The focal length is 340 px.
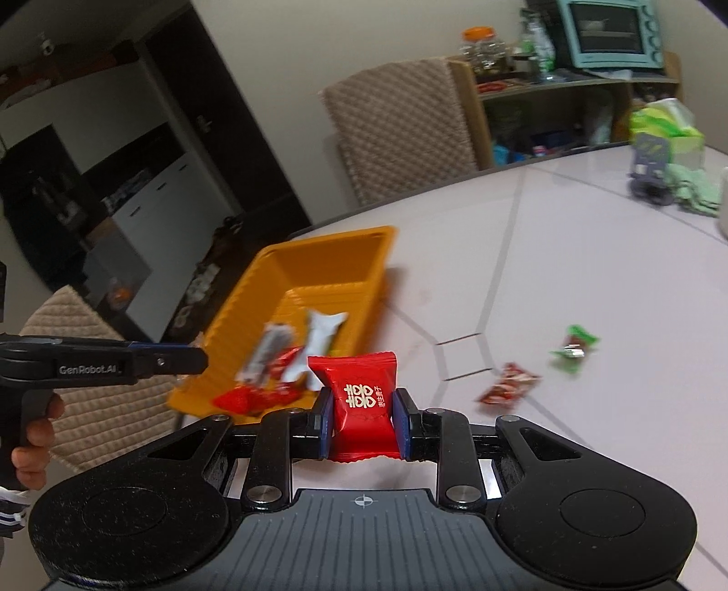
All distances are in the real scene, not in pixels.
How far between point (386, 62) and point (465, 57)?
0.29 meters

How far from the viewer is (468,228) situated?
0.46m

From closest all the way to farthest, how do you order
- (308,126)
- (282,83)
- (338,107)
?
(338,107)
(282,83)
(308,126)

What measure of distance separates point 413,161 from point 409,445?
1140mm

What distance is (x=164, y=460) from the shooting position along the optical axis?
6.1 cm

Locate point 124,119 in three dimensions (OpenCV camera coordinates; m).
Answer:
(-1.827, -1.491, 1.783)

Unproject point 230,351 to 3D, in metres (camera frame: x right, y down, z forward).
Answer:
(-0.170, 0.047, 0.409)

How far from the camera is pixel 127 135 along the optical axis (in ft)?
6.00

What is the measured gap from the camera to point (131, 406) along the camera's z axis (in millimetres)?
772

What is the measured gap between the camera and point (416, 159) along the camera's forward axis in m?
1.07

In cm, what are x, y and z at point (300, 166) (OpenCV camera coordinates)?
(-27.2, -63.5, 133.9)

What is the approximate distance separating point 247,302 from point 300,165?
109.3 cm

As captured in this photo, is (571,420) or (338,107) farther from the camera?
(338,107)

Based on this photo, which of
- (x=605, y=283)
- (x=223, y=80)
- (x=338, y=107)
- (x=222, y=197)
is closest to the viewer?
(x=605, y=283)

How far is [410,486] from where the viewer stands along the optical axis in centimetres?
25.3

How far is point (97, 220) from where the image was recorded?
5.469 ft

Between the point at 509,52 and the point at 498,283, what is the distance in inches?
45.25

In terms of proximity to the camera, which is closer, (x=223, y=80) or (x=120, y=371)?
(x=120, y=371)

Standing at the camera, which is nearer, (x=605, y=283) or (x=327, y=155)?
(x=605, y=283)

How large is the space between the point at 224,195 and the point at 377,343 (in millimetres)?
3088

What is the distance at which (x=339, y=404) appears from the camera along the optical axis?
0.434 feet

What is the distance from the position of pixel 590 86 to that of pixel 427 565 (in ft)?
4.77

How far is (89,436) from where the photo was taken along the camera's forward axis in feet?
1.99
